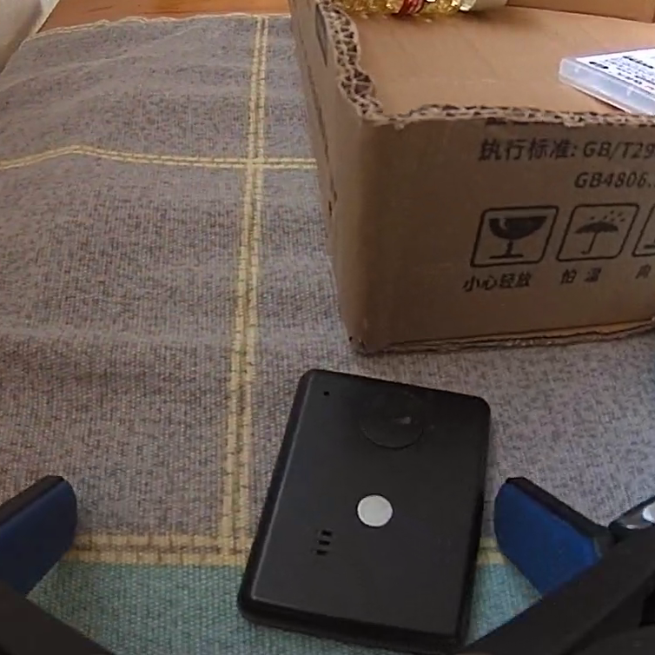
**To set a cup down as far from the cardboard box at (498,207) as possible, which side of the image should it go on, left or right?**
left

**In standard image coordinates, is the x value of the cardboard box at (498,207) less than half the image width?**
no

